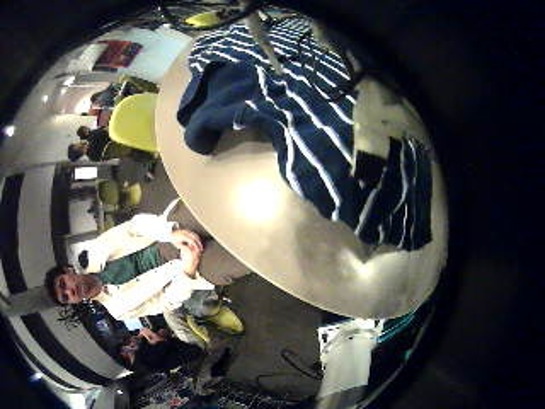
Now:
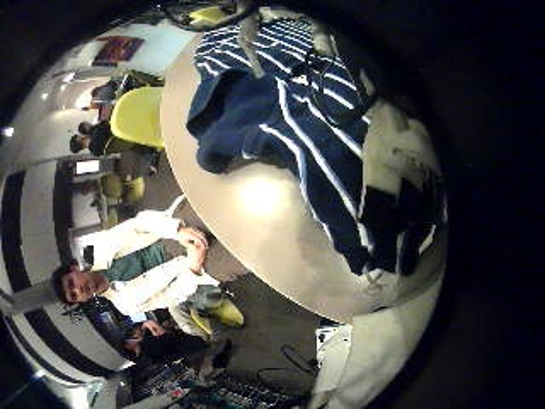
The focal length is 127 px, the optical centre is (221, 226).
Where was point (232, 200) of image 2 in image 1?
[219, 185]
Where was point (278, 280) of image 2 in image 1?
[272, 269]
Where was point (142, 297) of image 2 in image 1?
[135, 302]
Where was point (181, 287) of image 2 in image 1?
[176, 292]
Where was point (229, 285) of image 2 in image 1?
[226, 290]
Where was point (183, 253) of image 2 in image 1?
[177, 256]
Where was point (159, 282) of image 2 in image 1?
[153, 286]
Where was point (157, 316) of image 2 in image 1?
[152, 323]
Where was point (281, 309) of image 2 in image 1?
[281, 314]
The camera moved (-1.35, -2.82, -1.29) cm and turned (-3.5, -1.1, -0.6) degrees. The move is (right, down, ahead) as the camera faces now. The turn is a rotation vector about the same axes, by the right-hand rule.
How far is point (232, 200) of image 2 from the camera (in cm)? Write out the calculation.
In image 1: (219, 185)
Lens distortion: small
Without the rotation = (219, 185) rotated by (3.5, 1.1, 0.6) degrees = (222, 176)
Shift in y = 176 - 200 = -24 px
Pixels from centre = 176 - 226 = -50 px
Depth = (focal length * move down - pixels from centre * move ahead) / shift = (127 * (-2.82) - (-50) * (-1.29)) / (-24) = (-358.14 - 64.5) / (-24) = -422.64 / (-24) = 17.6 cm
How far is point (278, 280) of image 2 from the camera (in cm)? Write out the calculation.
In image 1: (272, 269)
Lens distortion: too large to triangulate
Depth: about 15.1 cm
